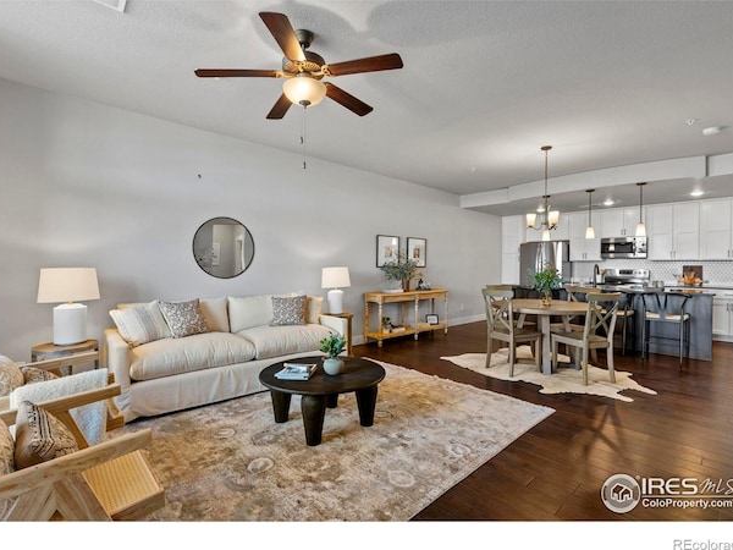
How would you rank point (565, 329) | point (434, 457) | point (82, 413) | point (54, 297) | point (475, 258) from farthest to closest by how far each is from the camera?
point (475, 258) > point (565, 329) > point (54, 297) > point (434, 457) > point (82, 413)

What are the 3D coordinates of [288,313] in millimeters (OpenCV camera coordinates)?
(-887, 438, 4145)

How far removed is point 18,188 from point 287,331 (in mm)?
2644

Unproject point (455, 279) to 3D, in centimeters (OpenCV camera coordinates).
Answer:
(181, 9, 756)

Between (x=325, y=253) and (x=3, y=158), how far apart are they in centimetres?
342

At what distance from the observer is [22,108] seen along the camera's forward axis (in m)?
3.09

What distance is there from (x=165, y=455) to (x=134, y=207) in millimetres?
2522

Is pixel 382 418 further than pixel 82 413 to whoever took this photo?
Yes

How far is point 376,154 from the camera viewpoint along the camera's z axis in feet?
16.2

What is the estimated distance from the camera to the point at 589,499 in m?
1.94

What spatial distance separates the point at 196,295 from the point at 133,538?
3229mm

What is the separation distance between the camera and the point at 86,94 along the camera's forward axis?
10.7 feet

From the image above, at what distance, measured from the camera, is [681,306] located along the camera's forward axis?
16.5ft

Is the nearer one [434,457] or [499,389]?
[434,457]

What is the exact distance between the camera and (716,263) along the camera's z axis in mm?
6540

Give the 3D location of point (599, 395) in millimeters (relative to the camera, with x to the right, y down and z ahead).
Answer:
(2191, 1136, 3491)

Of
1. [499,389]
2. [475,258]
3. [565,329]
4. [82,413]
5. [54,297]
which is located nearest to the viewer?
[82,413]

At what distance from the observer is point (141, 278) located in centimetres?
374

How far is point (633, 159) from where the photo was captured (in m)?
4.93

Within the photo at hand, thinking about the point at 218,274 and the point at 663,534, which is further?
the point at 218,274

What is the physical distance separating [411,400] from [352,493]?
1.43 metres

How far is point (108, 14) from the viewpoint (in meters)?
2.15

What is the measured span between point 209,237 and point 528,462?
3756mm
